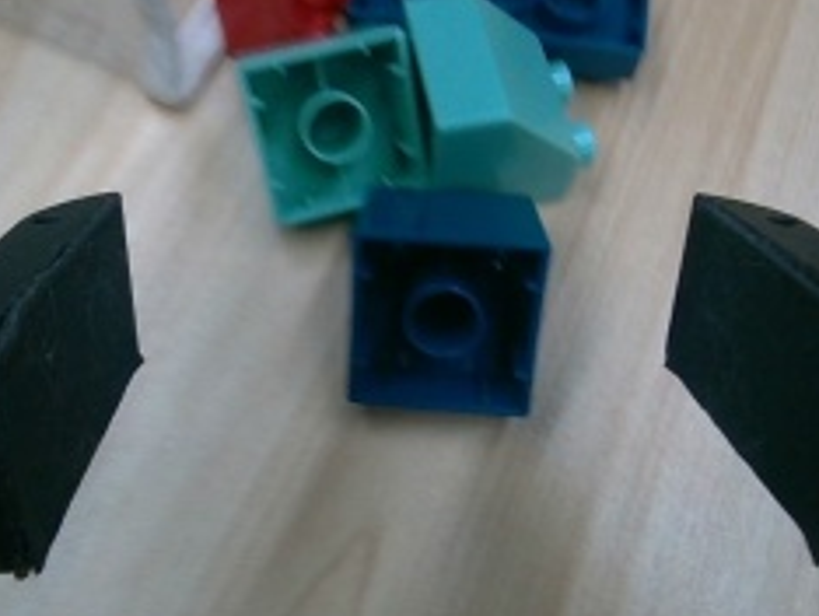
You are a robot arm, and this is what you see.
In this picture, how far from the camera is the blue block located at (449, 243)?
12.0 cm
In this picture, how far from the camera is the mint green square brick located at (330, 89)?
14.9 cm
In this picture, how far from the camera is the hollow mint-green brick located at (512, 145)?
13.7 cm
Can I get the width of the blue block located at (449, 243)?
3.0 cm
